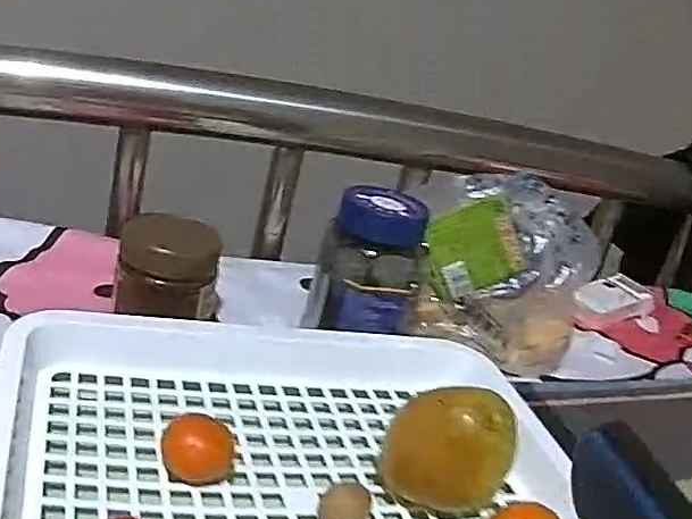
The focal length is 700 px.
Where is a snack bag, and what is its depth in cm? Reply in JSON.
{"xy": [508, 279], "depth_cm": 51.1}
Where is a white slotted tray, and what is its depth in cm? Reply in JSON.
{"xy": [247, 336], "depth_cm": 43.2}
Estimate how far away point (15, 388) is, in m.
0.336
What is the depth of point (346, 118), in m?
0.643
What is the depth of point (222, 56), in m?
1.654
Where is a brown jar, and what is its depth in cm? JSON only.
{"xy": [167, 268], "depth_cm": 45.7}
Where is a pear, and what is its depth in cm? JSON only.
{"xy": [448, 450], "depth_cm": 32.2}
